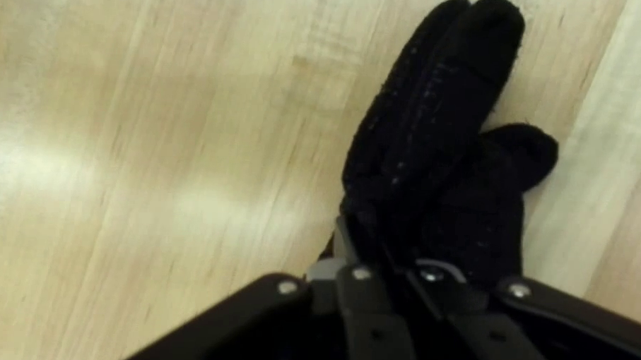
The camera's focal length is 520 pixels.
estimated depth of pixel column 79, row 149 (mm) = 224
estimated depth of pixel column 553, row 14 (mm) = 196
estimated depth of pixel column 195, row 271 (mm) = 217
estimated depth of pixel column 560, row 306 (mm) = 118
